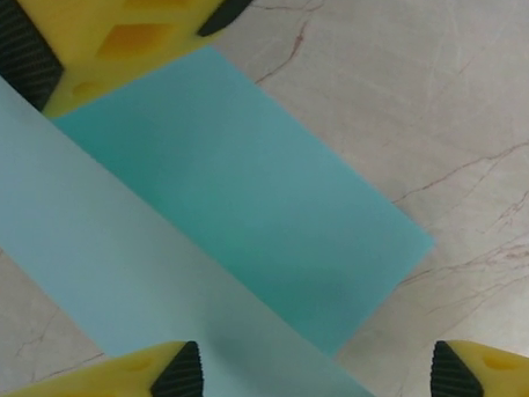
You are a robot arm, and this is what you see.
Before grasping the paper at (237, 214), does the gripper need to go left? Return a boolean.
True

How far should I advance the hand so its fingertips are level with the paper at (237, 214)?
0.056 metres ahead.

